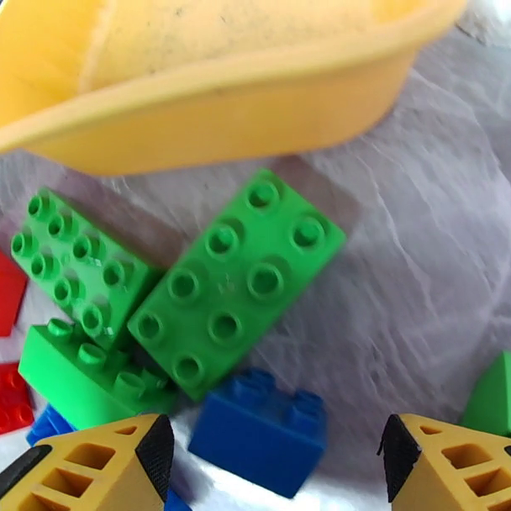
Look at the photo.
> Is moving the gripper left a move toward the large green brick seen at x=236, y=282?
yes
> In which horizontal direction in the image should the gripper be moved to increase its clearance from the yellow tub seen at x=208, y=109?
right
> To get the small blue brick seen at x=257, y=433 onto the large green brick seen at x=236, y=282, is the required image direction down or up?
up
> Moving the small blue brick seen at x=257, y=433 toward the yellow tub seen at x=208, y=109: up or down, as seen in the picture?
up
